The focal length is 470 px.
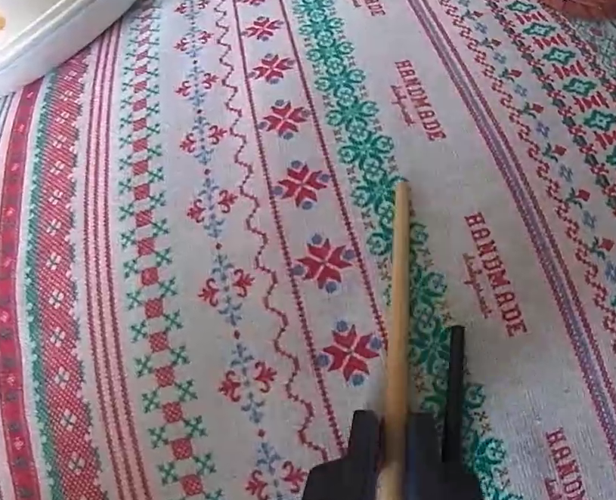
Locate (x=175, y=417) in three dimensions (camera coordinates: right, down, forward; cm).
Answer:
(-4.1, 4.8, 12.7)

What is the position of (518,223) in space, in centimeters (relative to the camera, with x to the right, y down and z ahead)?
(6.5, -0.9, 13.5)

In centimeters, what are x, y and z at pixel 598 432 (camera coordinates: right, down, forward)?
(8.2, 5.1, 10.6)

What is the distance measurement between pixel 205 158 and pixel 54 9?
0.11m

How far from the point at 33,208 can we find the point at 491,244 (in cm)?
17.5

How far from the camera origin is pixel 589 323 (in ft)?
0.39

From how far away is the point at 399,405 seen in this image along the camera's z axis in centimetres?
11.7

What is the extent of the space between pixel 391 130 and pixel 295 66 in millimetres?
49

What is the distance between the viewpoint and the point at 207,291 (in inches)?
5.59

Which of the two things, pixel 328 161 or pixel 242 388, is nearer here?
pixel 242 388

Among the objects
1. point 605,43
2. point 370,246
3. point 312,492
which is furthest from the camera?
point 605,43

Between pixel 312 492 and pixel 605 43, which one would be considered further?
pixel 605 43

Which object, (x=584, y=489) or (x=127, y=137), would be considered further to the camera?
(x=127, y=137)

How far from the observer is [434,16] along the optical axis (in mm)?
177

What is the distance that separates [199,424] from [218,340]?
2.6 centimetres

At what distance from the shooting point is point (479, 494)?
0.261 feet

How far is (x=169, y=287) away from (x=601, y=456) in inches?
5.55

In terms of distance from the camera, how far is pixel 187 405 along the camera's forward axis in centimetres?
12.8

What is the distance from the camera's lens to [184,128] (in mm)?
170

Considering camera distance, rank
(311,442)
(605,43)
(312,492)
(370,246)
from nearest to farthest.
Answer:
(312,492), (311,442), (370,246), (605,43)

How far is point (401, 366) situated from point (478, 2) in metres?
0.16

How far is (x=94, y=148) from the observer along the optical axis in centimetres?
17.5

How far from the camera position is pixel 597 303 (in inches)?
4.76
